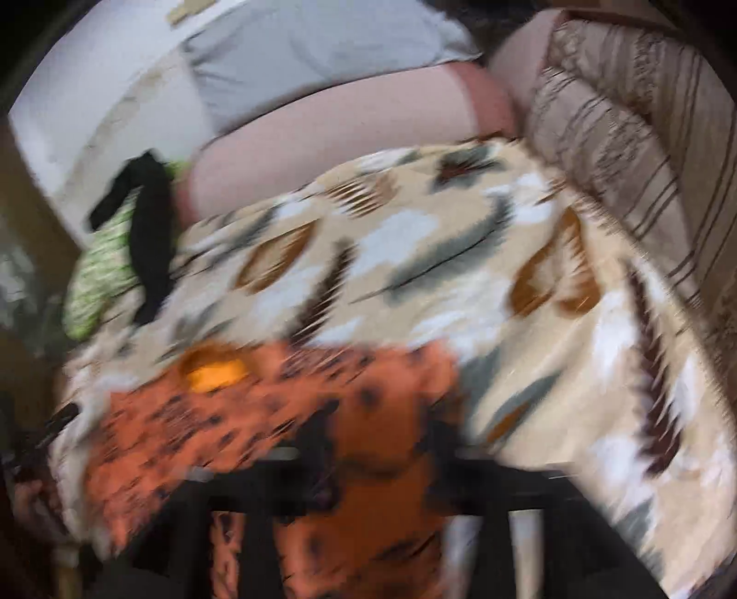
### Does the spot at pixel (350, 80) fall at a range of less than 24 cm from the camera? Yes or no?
no

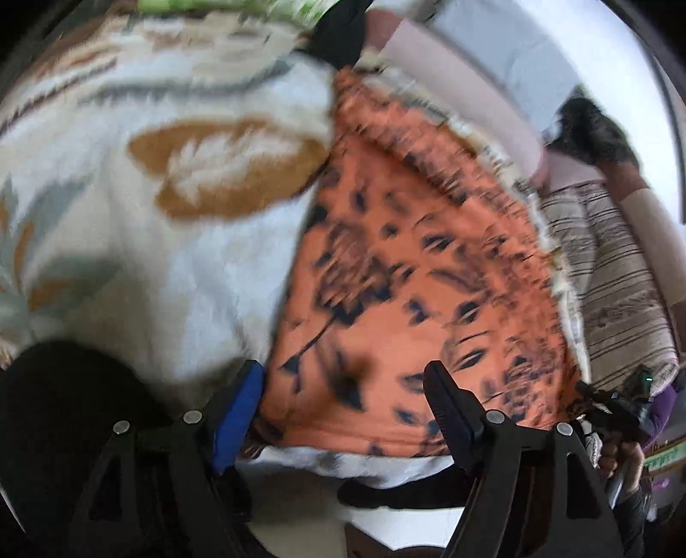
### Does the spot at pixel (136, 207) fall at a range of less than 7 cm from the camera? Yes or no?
no

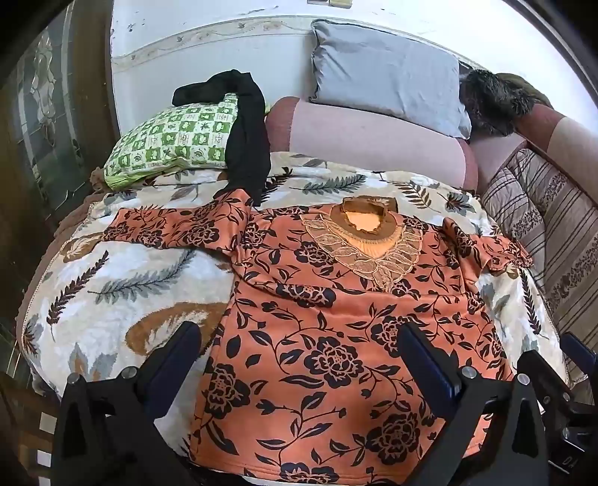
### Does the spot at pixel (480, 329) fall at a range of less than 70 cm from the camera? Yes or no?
yes

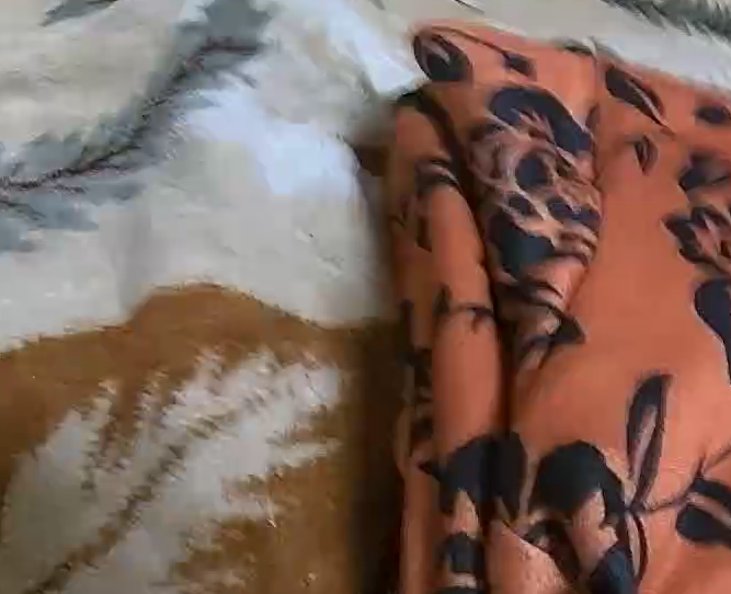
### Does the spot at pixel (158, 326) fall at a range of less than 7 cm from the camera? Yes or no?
no

